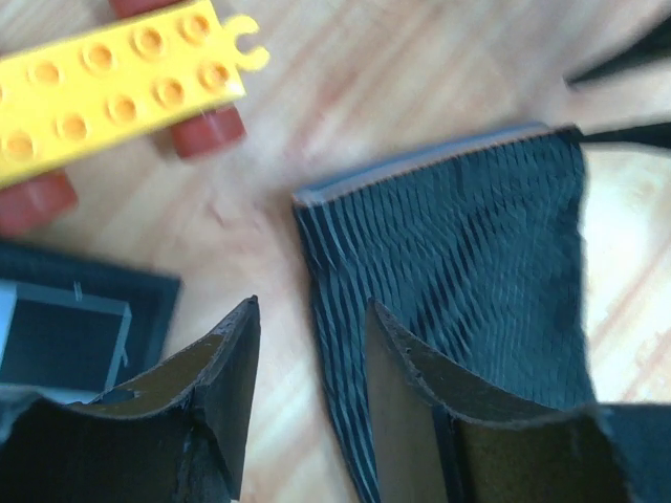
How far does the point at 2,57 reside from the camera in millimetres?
147

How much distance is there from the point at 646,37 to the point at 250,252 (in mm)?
175

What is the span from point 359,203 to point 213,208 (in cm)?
6.1

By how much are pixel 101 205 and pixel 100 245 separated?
0.015 meters

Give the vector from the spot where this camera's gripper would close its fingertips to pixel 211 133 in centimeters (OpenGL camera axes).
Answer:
(-3.5, 6.0, -0.7)

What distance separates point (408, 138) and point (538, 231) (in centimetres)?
8.8

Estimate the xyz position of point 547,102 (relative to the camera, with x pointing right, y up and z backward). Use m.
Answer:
(0.115, 0.081, -0.250)

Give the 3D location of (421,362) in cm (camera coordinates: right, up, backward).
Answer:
(1.8, -2.3, -9.5)

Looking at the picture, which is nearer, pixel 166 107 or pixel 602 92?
pixel 166 107

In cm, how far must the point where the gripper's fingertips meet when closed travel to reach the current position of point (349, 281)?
5.5

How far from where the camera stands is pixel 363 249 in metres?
0.200

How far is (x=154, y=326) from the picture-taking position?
0.538 feet

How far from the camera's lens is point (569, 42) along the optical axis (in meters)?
0.249

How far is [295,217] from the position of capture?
19.8 centimetres

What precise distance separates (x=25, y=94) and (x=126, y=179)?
0.047 m

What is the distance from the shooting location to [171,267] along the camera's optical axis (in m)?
0.183

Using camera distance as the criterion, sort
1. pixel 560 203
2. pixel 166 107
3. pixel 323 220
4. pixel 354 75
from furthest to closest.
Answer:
1. pixel 560 203
2. pixel 354 75
3. pixel 323 220
4. pixel 166 107

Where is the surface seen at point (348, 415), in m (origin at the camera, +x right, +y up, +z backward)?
(0.006, -0.080, -0.220)

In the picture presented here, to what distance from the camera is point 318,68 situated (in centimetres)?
19.4

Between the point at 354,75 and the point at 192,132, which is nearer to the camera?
the point at 192,132

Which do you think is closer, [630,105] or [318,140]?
[318,140]

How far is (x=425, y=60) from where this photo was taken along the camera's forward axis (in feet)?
0.704

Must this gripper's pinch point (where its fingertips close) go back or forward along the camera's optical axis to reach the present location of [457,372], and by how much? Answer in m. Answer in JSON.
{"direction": "back", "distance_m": 0.059}

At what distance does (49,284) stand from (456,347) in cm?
18.4

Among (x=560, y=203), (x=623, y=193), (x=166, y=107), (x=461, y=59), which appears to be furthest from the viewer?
(x=623, y=193)

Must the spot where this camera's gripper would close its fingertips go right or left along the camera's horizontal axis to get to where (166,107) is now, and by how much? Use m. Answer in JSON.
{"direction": "left", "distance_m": 0.047}

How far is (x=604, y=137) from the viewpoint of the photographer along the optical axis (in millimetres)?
207
